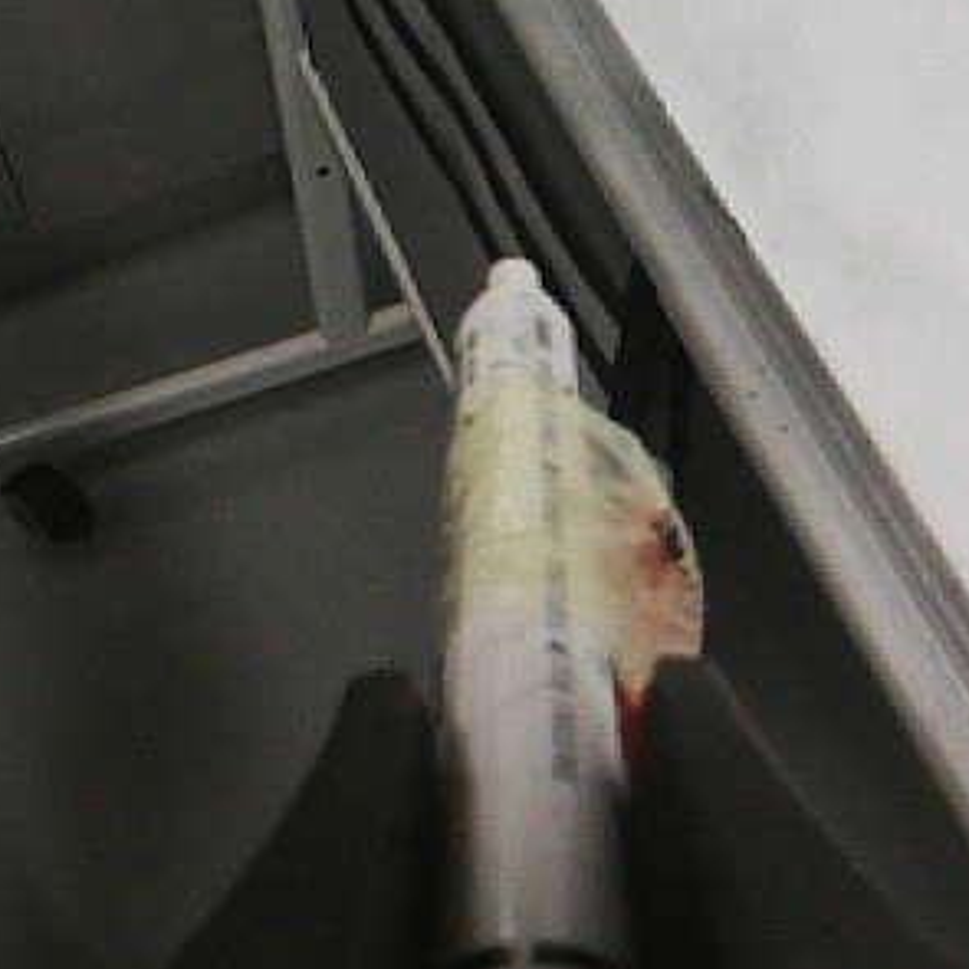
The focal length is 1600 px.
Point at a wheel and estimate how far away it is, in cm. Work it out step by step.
Location: (50, 500)
Opposite edges: (17, 472), (85, 540)
Size in the image = sqrt((85 - 17)^2 + (540 - 472)^2) = 96 px
Real size: about 7.4 cm
Depth = focal length * real size / size in the image = 1600 * 7.4 / 96 = 123.3 cm
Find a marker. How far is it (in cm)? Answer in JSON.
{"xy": [533, 556], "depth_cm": 12.2}
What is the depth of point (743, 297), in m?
0.29
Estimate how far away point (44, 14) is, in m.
1.13
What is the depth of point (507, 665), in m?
0.11
